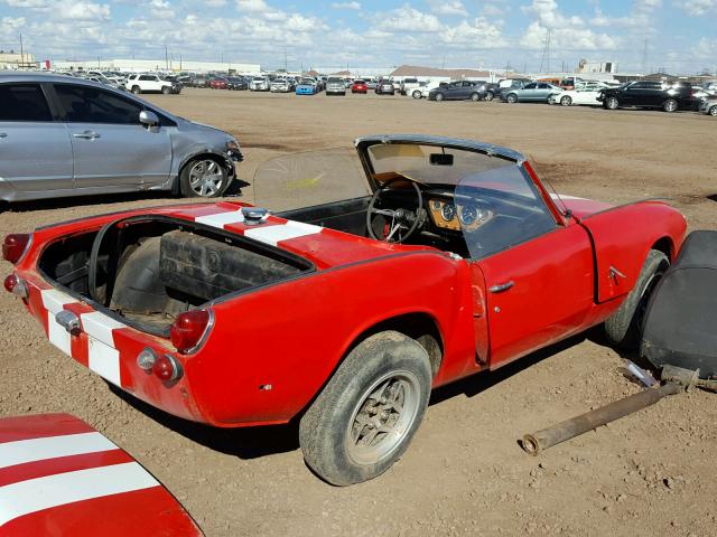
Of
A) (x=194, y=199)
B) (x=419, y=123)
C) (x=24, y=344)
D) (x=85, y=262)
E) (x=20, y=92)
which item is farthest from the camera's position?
(x=419, y=123)

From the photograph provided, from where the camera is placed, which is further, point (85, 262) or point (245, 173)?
point (245, 173)

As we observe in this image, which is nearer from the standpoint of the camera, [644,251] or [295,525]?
[295,525]

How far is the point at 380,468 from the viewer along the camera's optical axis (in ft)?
10.2

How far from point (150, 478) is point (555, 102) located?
41.9m

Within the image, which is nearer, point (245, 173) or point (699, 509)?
point (699, 509)

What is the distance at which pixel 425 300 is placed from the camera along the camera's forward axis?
300 centimetres

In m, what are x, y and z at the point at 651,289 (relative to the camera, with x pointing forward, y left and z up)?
(4.57, -1.96, -0.14)

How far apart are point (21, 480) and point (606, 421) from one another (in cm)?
272

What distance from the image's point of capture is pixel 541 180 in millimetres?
3807

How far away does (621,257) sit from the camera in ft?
13.5

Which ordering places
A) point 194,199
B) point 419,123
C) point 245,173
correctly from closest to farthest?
point 194,199
point 245,173
point 419,123

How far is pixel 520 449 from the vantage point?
11.2ft

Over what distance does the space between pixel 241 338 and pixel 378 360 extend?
0.66 metres

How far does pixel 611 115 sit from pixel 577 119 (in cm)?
358

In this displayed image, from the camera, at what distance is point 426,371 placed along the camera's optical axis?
10.2 feet

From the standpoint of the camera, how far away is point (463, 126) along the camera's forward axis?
22531mm

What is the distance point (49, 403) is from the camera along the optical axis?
147 inches

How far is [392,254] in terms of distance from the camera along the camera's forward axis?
3035 millimetres

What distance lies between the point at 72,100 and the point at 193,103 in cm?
2805

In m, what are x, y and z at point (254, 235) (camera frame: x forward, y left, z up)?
(3.21, 0.49, 0.16)

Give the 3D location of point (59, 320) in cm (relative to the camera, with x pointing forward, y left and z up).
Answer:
(298, 130, -23)

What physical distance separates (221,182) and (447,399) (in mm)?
6387
